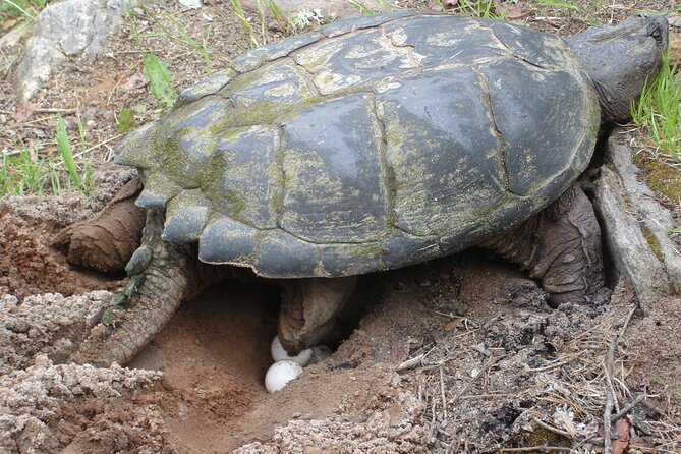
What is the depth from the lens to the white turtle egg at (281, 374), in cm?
302.1
